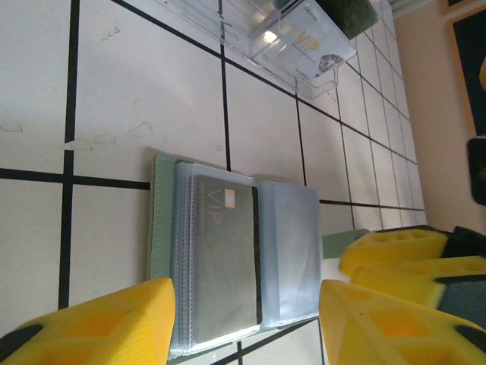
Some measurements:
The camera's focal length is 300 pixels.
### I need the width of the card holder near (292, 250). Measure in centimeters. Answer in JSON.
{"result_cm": 9.7}

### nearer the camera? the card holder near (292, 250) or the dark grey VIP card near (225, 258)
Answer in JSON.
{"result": "dark grey VIP card"}

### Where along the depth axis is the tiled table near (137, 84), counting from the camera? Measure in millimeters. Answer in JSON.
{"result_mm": 161}

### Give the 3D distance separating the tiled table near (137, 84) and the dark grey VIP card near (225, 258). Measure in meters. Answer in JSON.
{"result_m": 0.107}

